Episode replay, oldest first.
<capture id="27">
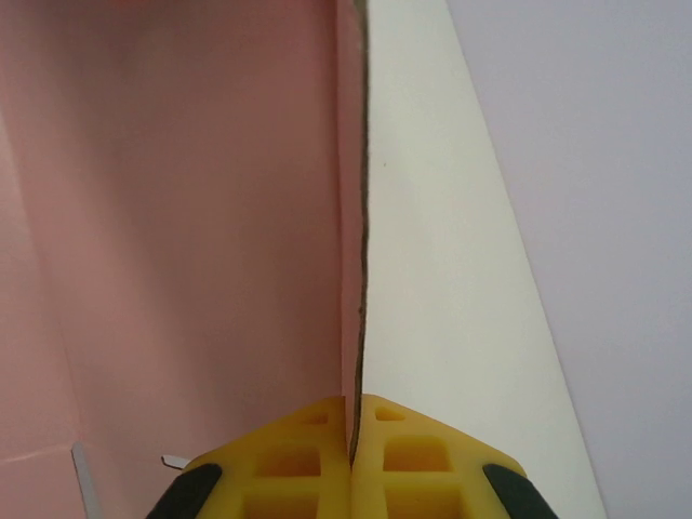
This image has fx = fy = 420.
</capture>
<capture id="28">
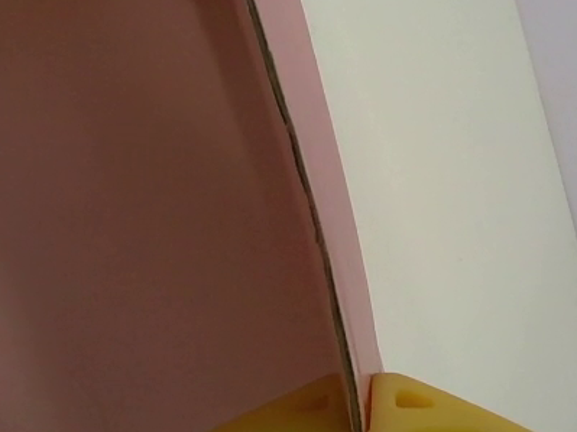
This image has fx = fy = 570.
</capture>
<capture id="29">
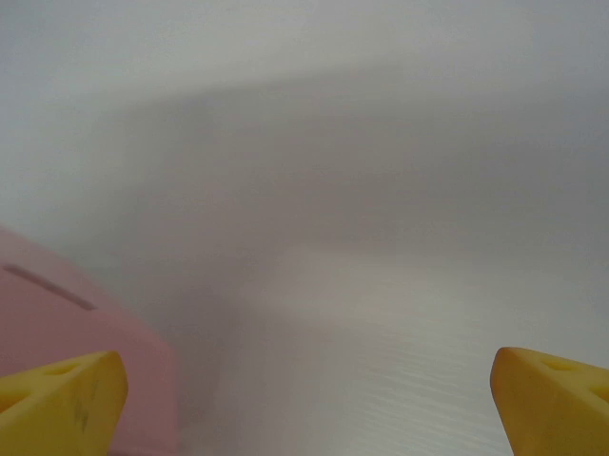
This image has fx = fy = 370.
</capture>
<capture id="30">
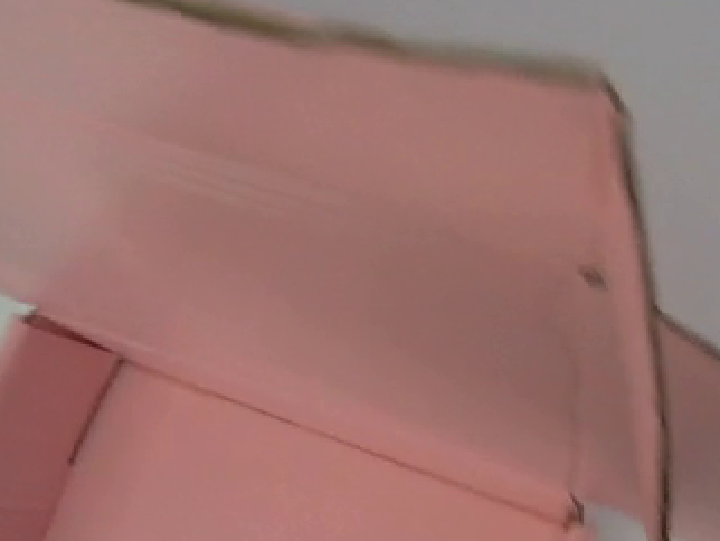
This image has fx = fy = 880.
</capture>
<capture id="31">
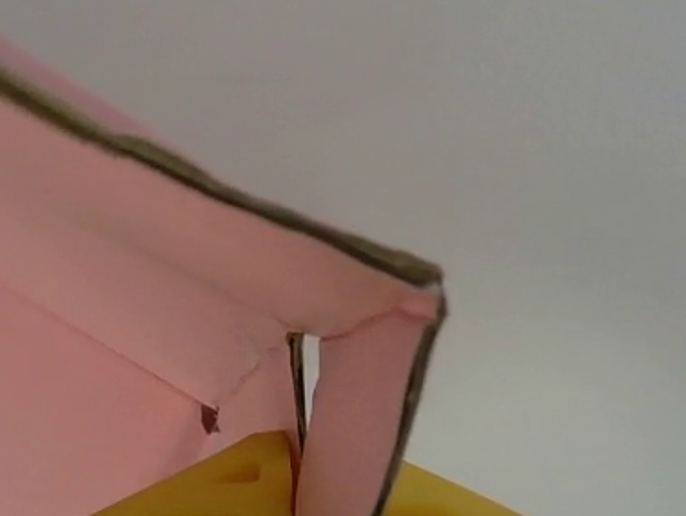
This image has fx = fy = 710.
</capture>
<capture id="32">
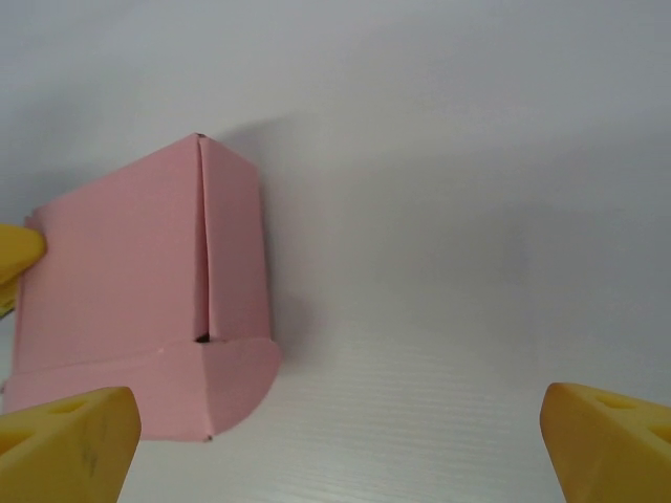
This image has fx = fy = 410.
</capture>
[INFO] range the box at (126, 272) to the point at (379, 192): 12.4 centimeters
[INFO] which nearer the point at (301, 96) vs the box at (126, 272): The box at (126, 272)
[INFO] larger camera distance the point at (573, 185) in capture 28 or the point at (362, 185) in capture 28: The point at (573, 185) in capture 28
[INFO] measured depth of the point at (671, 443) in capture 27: 48.1 centimeters
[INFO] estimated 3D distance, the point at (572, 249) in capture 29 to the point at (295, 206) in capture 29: 15.5 centimeters
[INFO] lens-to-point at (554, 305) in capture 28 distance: 45.0 centimeters
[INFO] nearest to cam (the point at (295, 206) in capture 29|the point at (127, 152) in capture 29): The point at (295, 206) in capture 29
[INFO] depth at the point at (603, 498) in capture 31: 22.1 centimeters
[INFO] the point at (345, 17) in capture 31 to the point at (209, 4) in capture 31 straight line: 4.4 centimeters
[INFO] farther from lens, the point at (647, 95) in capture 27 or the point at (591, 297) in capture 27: The point at (591, 297) in capture 27
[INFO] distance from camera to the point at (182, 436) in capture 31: 20.6 centimeters
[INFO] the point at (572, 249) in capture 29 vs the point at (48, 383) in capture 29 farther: The point at (572, 249) in capture 29
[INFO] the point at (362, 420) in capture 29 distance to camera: 19.9 centimeters
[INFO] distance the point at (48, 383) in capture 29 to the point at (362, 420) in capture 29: 16.7 centimeters
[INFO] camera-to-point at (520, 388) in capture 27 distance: 45.6 centimeters
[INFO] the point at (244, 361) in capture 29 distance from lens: 23.9 centimeters
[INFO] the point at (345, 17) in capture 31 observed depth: 22.6 centimeters
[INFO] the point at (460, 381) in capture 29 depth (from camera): 18.3 centimeters
